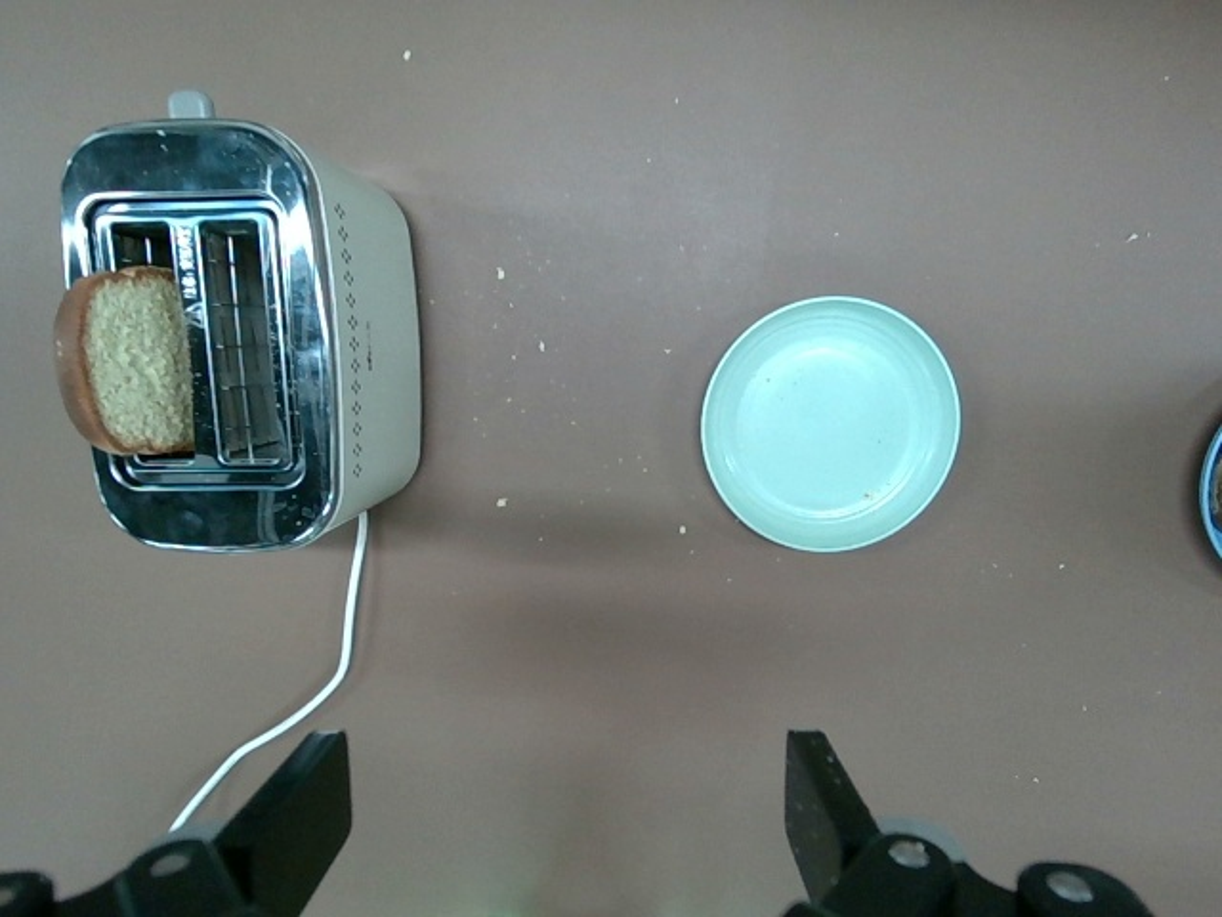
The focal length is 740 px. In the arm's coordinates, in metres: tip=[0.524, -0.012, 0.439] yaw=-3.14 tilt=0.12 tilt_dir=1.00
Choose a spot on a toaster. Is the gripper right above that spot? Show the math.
Toaster: pixel (361, 346)
Going straight down, the gripper lands at: (640, 440)
Gap right in the picture ≈ -0.168 m
Gap up in the picture ≈ 0.081 m
Picture right, in the arm's axes = (cos(yaw), sin(yaw)) = (cos(-3.14), sin(-3.14)) = (-1.000, -0.002)
Picture up, in the arm's axes = (-sin(yaw), cos(yaw)) = (0.002, -1.000)
Move = gap right · picture right + gap up · picture up = -0.168 · (-1.000, -0.002) + 0.081 · (0.002, -1.000) = (0.168, -0.081) m
Target = tip + move = (0.524, -0.012) + (0.168, -0.081) = (0.692, -0.093) m
Length of the move = √(0.168² + (-0.081)²) = 0.187 m
Lined up (within 0.02 m)? 0.187 ≥ 0.02, so no
